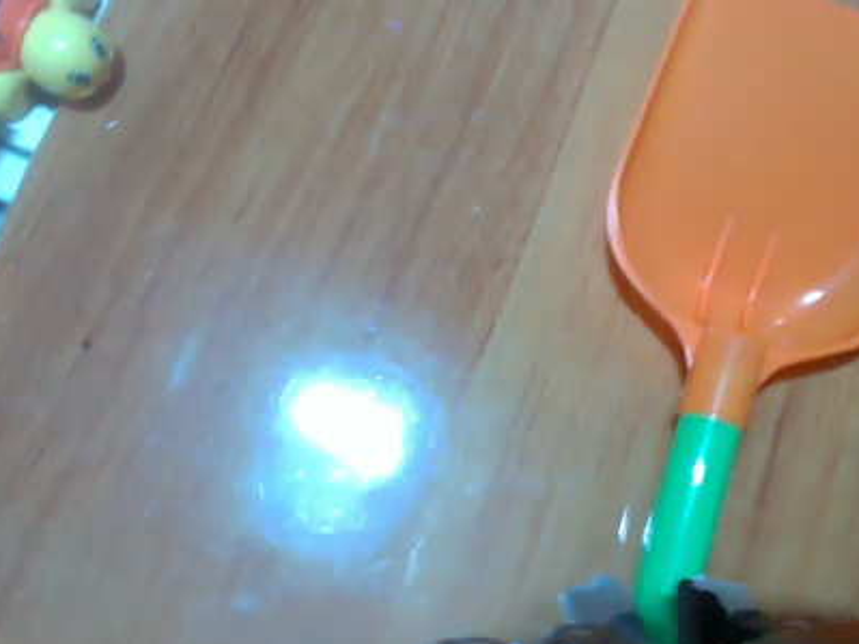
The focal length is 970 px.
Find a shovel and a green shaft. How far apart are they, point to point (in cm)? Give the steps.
Shovel: pixel (780, 190), depth ≈ 31.7 cm
Green shaft: pixel (683, 524), depth ≈ 28.7 cm
Difference in the image plane ≈ 11.1 cm
Depth difference = 31.7 - 28.7 = 3.0 cm
Distance = sqrt(difference in the image plane^2 + depth difference^2) = sqrt(11.1^2 + 3.0^2) = 11.5 cm
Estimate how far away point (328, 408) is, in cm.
32.0
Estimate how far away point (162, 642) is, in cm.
30.7
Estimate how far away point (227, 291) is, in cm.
32.5
